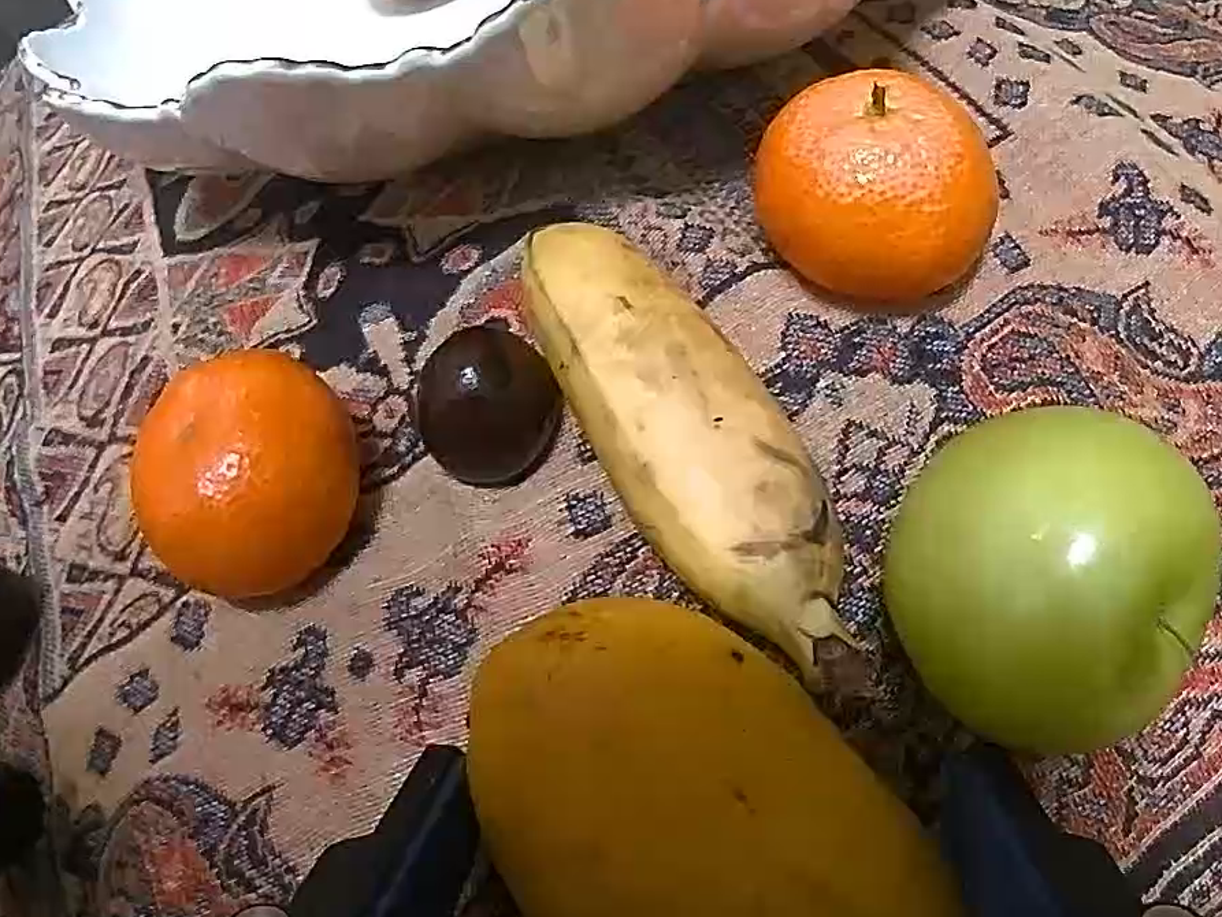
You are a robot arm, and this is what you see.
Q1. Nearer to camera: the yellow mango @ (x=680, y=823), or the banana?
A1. The yellow mango

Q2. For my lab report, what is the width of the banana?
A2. 2.8 cm

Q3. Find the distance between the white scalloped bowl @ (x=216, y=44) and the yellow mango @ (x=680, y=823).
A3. 27.8 cm

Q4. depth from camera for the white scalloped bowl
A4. 21.0 cm

